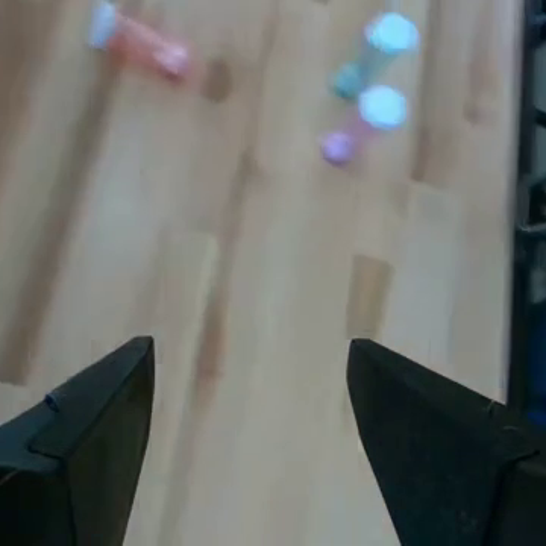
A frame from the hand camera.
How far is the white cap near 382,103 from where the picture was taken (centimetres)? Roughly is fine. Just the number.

29

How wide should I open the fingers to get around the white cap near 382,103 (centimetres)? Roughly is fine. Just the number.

3

